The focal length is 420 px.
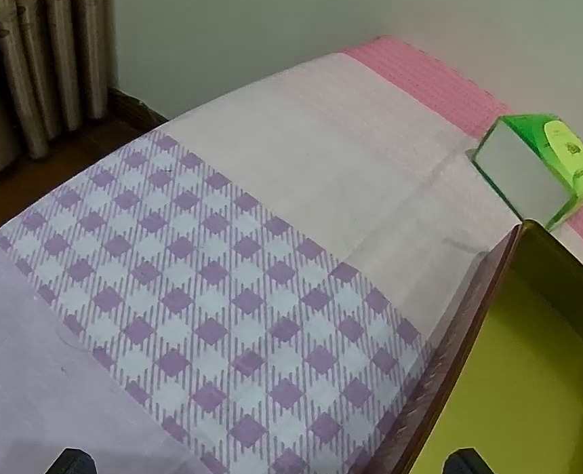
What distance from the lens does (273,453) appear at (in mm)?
173

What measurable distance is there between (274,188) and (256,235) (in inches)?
1.72

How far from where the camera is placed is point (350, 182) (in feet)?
0.986

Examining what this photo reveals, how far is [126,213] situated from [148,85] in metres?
0.825

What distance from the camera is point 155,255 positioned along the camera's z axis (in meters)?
0.228

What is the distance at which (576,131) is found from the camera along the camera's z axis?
0.431m

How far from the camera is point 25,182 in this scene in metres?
0.892

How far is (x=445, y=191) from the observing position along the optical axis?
0.325 meters

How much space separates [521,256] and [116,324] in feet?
0.872

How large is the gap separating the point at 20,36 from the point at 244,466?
3.112 feet

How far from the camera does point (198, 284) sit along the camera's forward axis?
221 millimetres

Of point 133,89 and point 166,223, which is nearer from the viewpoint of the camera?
point 166,223

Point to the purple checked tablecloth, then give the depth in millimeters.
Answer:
(205,306), 214 millimeters

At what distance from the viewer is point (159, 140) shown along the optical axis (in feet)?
0.936

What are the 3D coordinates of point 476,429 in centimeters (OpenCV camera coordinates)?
(10.8, 10.3, 20.2)

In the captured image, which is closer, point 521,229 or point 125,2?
point 521,229

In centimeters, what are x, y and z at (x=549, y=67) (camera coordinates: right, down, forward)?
(31.2, -22.8, 41.5)

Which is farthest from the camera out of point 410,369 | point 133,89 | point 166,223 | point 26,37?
point 133,89
